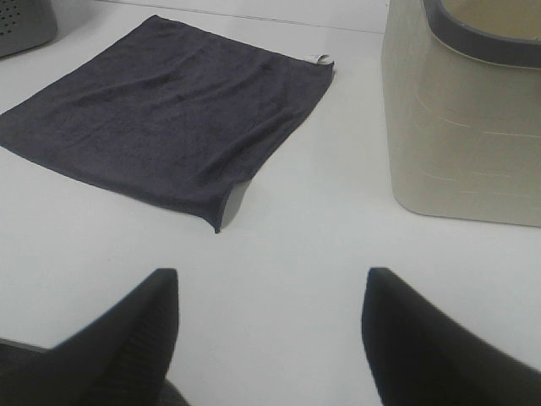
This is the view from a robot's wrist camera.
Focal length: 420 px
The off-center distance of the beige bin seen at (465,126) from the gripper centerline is 15.7 cm right.
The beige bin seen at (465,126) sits 33.4 cm from the camera.
